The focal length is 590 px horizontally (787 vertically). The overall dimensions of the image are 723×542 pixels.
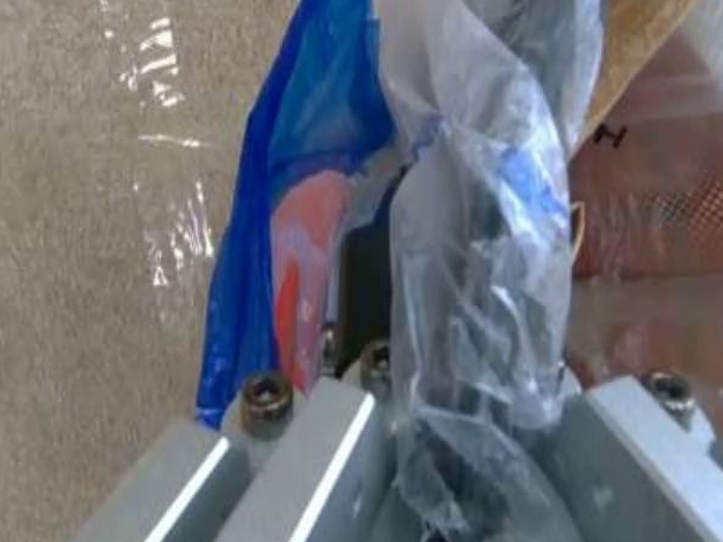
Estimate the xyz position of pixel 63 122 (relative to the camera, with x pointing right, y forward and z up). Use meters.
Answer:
(-0.187, 0.368, 0.070)

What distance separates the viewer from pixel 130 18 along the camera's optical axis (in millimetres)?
392

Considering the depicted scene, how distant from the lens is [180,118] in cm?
39.8

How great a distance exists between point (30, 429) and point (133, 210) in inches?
4.40

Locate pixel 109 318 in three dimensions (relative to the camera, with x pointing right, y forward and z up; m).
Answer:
(-0.155, 0.366, -0.021)

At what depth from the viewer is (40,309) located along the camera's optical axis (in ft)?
1.153

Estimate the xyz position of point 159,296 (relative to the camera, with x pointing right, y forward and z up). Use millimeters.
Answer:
(-129, 380, -12)

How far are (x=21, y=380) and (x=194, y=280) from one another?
0.351ft

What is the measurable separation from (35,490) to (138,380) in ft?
0.227

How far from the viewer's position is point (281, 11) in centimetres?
44.0

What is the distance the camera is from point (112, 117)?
0.380 meters

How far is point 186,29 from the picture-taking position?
0.407 meters

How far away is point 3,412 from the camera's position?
338 millimetres

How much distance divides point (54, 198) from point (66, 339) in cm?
6.5

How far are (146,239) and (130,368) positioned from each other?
0.061m

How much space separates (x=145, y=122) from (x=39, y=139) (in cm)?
6.3

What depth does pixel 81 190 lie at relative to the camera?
1.207 feet

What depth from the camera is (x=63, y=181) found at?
364mm
